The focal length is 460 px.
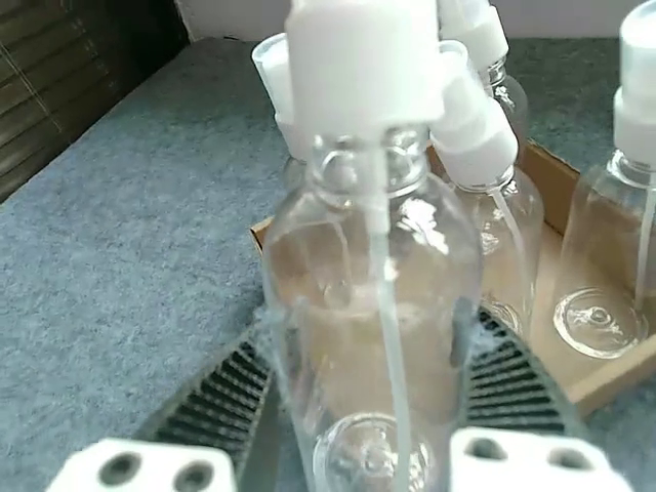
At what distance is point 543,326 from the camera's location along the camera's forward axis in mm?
223

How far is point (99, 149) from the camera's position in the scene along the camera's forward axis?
45.0 centimetres

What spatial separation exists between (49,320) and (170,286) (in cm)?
8.5

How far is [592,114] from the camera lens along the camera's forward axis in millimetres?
316

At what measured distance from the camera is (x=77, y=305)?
311 mm

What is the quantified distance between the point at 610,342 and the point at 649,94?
12.9 cm

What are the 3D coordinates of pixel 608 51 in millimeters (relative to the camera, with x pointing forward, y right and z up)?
(357, 217, 148)

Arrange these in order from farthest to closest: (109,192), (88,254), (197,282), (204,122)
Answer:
(204,122) → (109,192) → (88,254) → (197,282)

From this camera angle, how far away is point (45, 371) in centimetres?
27.9

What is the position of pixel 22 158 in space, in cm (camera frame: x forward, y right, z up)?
(46.9, -30.8, 8.7)

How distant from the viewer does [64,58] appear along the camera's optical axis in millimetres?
488

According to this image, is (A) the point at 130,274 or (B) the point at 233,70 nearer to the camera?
(A) the point at 130,274

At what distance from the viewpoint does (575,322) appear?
0.22 m

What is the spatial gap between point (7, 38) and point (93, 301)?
0.31 metres

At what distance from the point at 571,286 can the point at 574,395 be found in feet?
0.28

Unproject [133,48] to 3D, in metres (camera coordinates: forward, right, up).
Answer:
(0.544, -0.226, 0.229)

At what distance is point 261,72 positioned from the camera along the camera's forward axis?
0.542ft

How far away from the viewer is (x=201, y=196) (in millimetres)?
362

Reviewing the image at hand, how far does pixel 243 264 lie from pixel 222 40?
0.37 m

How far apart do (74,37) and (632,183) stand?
54.3cm

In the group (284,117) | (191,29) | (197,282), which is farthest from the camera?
(191,29)

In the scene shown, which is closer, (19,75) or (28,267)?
(28,267)

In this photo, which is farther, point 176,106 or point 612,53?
point 176,106
